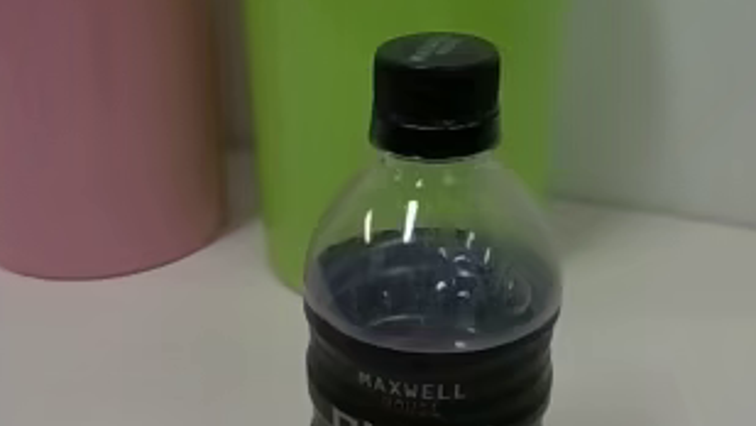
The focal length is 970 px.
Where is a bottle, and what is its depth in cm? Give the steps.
Location: (429, 307)
Edges: (309, 348), (549, 348)
Apparent size = 549 - 309 = 240 px
True size ~ 6.2 cm
Depth = focal length * true size / apparent size = 970 * 6.2 / 240 = 25.1 cm
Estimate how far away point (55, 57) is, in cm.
45.6
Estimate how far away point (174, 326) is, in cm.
47.5
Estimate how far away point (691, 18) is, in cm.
49.6
